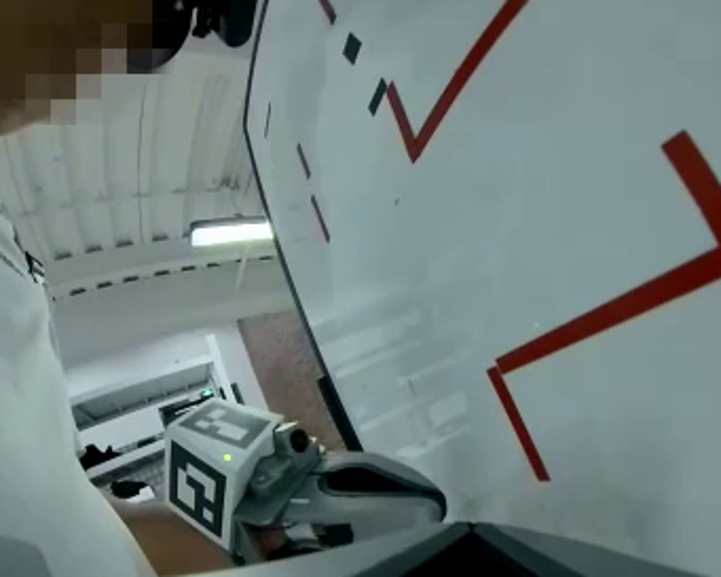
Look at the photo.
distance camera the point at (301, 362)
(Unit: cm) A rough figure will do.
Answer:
About 471 cm.
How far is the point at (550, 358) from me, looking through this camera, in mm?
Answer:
About 135 mm.
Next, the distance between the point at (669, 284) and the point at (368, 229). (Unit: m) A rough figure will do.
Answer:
About 0.23 m.
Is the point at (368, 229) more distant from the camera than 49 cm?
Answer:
No.
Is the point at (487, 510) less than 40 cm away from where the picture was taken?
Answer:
Yes.
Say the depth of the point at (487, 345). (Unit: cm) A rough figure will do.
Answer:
About 18 cm.
